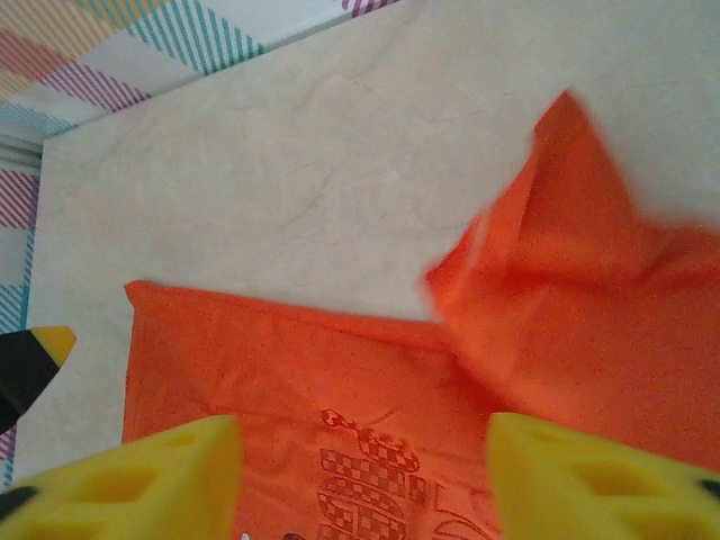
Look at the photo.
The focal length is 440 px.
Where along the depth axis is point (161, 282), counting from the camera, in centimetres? Around 43.4 centimetres.
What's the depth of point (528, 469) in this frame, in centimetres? Maybe 7.2 centimetres.
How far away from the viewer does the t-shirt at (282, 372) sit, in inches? 13.0 inches from the camera.
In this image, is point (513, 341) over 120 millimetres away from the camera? yes
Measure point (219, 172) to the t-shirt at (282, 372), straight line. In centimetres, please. Just about 18.9 centimetres.
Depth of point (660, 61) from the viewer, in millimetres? 209 millimetres, roughly.
